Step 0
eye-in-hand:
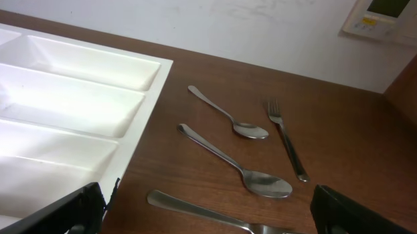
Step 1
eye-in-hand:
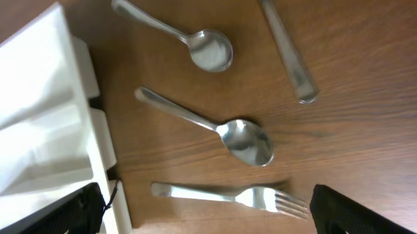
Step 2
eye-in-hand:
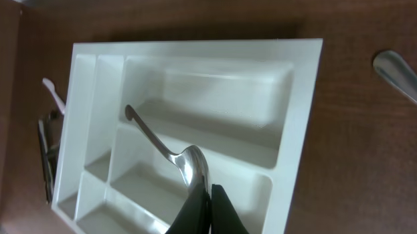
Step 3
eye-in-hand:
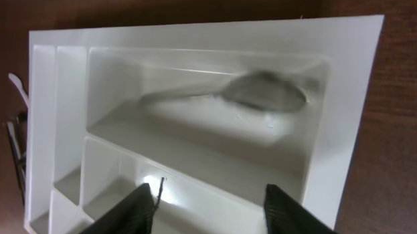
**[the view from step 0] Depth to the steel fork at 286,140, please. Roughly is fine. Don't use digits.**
thirty-eight centimetres

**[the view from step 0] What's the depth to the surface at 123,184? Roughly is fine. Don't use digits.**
twenty-five centimetres

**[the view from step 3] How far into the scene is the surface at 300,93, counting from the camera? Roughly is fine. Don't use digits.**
seventeen centimetres

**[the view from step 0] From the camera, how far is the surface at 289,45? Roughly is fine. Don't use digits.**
fifty-eight centimetres

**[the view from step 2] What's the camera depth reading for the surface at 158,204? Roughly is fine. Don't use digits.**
twenty-nine centimetres

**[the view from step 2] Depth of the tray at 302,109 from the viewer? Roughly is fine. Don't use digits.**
eighteen centimetres

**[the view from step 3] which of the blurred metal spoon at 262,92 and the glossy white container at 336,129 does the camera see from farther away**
the blurred metal spoon

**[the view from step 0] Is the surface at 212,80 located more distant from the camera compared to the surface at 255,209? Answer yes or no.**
yes

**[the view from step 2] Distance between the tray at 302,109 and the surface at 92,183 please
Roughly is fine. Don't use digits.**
thirty-eight centimetres

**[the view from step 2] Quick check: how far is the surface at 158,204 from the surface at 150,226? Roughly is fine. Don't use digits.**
eight centimetres

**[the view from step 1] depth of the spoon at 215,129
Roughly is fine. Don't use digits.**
twenty-five centimetres

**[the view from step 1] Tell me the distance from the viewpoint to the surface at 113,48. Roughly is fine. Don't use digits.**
thirty centimetres

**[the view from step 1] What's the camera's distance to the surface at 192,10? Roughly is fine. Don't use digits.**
twenty-five centimetres

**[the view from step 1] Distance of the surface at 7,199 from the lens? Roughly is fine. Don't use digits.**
thirty-five centimetres

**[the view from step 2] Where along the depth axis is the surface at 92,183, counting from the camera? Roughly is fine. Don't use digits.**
thirty-nine centimetres

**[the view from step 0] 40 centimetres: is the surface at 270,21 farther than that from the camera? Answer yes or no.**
yes

